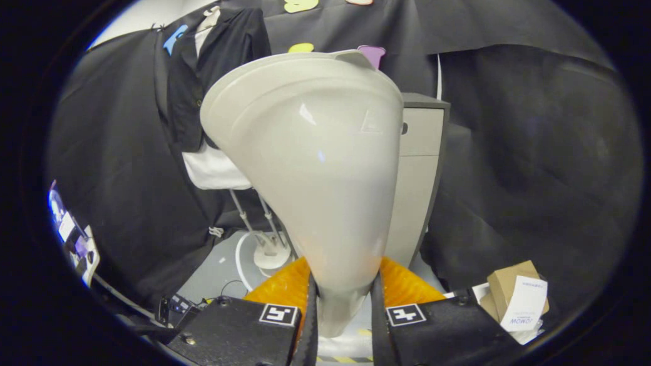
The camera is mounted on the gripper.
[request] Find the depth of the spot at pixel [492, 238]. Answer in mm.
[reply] 633 millimetres
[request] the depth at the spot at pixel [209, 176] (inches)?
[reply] 25.2 inches
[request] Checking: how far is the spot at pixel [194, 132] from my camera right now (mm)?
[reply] 558 millimetres
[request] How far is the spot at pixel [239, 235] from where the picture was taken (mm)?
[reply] 1595 millimetres
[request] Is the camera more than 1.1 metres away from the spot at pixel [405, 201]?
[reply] No
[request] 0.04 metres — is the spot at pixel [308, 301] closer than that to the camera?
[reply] No
